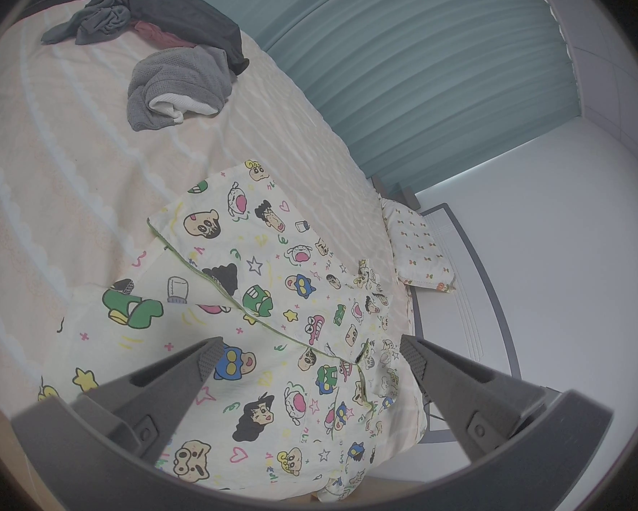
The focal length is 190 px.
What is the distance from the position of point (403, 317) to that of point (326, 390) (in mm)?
613

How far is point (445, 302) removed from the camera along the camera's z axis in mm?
905

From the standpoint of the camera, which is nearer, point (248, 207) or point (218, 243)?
point (218, 243)

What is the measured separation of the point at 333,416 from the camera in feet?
0.853

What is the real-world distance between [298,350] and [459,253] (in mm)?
1187

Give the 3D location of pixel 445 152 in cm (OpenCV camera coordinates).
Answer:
(108.8, -86.3, 128.4)

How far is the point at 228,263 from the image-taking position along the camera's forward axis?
21.3 centimetres

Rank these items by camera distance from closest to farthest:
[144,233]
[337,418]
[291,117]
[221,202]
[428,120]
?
[144,233], [221,202], [337,418], [291,117], [428,120]

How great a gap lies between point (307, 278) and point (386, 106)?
1.459 meters

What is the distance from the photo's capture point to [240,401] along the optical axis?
0.164 m

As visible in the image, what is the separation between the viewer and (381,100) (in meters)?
1.070

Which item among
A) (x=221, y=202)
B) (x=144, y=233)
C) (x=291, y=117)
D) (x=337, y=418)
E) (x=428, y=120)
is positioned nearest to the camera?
(x=144, y=233)

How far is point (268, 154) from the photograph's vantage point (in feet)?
1.233

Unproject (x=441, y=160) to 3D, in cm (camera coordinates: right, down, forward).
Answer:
(107.6, -81.7, 135.0)

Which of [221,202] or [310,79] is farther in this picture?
[310,79]

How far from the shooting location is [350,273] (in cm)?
46.5

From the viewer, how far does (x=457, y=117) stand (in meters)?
1.034

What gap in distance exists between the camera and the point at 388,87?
0.983m

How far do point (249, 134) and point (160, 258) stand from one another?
0.338 meters

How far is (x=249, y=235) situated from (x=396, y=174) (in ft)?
5.485

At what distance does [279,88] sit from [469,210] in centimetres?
141.1

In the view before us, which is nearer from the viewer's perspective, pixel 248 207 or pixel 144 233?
pixel 144 233

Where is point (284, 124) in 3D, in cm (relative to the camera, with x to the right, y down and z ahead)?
(-10.6, -41.0, 50.2)
